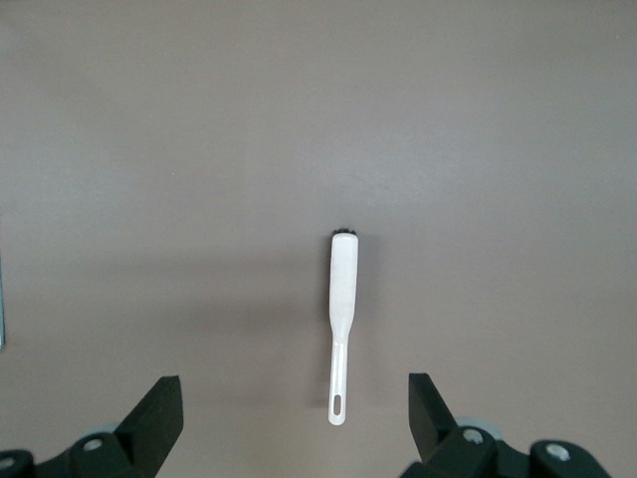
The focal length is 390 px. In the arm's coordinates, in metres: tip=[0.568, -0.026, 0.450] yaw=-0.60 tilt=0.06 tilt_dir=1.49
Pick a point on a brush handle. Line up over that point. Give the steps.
Brush handle: pixel (339, 348)
Where the gripper would land: (320, 260)
Error right in the picture ≈ 0.028 m
Error up in the picture ≈ -0.126 m
Picture right, in the arm's axes = (cos(yaw), sin(yaw)) = (cos(-0.60), sin(-0.60)) = (0.825, -0.565)
Picture up, in the arm's axes = (-sin(yaw), cos(yaw)) = (0.565, 0.825)
Move = error right × picture right + error up × picture up = 0.028 × (0.825, -0.565) + (-0.126) × (0.565, 0.825) = (-0.048, -0.120) m
New position = tip + move = (0.568, -0.026) + (-0.048, -0.120) = (0.520, -0.146) m
Length of the move = √((-0.048)² + (-0.120)²) = 0.129 m
Lined up already (within 0.02 m)? 0.129 ≥ 0.02, so no
